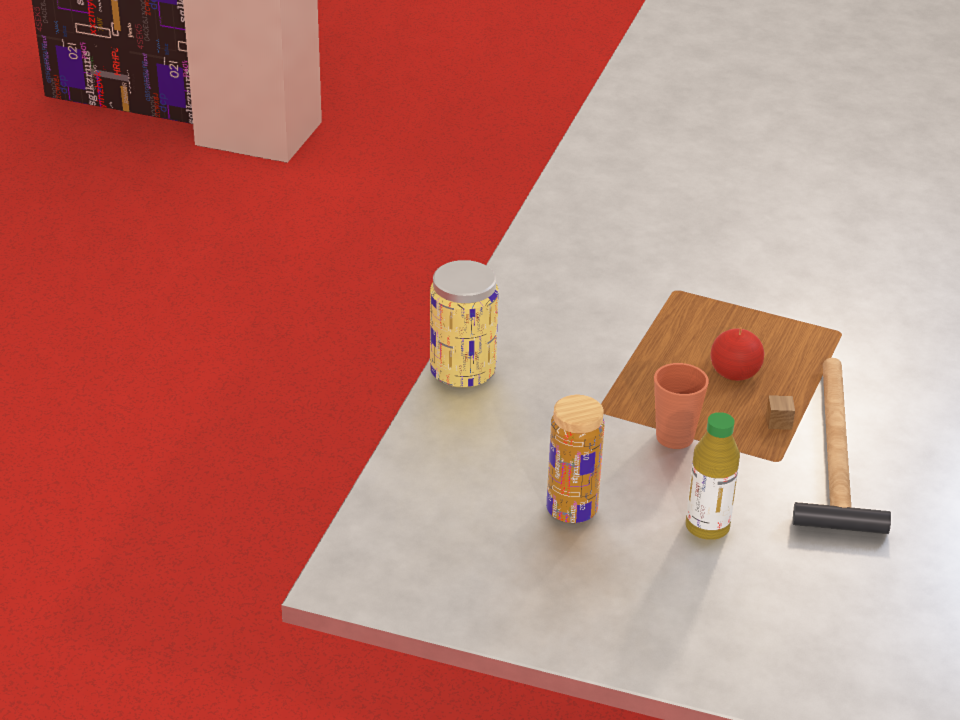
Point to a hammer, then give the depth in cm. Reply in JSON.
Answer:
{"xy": [838, 470], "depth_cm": 213.4}

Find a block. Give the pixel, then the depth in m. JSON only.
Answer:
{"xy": [780, 412], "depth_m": 2.221}

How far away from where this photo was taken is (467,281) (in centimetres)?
222.7

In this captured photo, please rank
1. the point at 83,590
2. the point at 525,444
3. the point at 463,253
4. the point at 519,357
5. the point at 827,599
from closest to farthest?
1. the point at 827,599
2. the point at 525,444
3. the point at 519,357
4. the point at 83,590
5. the point at 463,253

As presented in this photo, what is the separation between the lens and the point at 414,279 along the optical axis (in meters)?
3.787

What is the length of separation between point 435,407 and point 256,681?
802mm

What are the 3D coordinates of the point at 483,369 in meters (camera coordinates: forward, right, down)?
(2.278, 0.004, 0.012)

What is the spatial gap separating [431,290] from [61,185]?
80.88 inches

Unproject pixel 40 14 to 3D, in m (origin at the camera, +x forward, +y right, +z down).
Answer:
(4.265, -1.050, -0.825)

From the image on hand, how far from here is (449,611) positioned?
196.3cm

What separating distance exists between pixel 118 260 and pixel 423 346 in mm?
723

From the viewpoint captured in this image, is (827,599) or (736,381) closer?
(827,599)

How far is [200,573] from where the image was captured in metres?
3.045

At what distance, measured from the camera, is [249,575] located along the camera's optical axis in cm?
304.4

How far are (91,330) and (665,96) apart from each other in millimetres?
1333

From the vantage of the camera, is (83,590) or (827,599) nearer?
(827,599)

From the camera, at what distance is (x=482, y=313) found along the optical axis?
87.57 inches

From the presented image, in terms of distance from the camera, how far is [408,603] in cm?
197.2

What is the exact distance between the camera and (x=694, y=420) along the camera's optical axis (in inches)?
85.68
